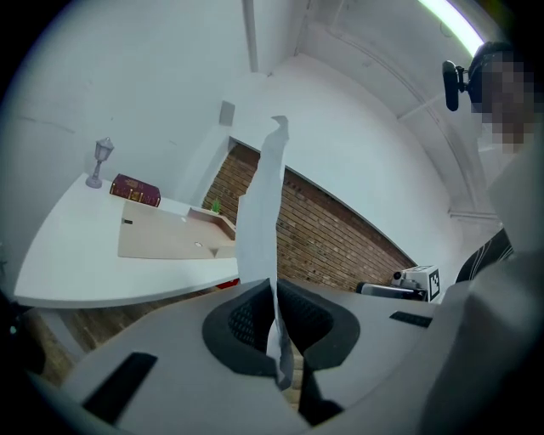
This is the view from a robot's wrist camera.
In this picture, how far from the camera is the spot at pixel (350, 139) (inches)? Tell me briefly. About 44.2 inches.
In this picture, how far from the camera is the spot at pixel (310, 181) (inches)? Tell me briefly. About 46.5 inches.
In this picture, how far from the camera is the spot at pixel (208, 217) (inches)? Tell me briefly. About 25.8 inches.
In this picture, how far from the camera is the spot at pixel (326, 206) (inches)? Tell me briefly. About 52.2 inches.
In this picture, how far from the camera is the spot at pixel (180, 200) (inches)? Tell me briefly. About 42.3 inches.
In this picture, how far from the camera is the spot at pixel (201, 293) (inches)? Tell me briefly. About 11.4 inches.
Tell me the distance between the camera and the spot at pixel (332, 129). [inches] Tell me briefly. Close to 43.6 inches.
